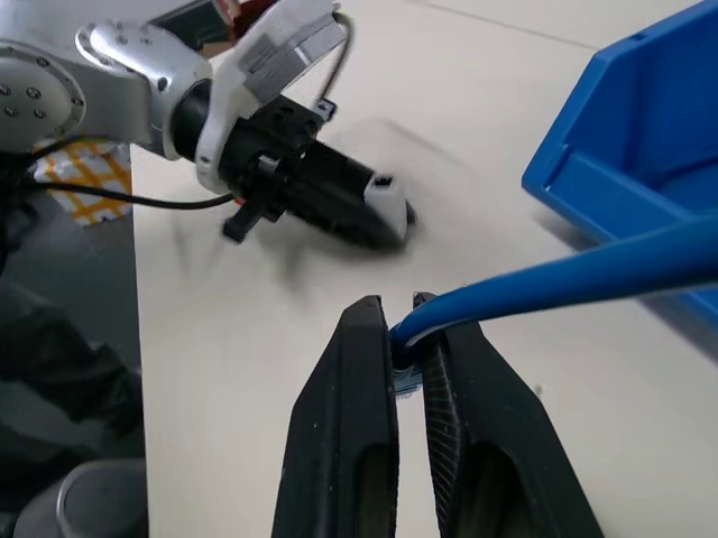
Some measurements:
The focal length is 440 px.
- camera depth of the spot at (205, 151): 22.2cm
- which nearer the spot at (435, 189) vs the spot at (637, 100): the spot at (637, 100)
- closest between the spot at (456, 165) and the spot at (254, 175): the spot at (254, 175)
- depth to the spot at (260, 298): 26.0cm
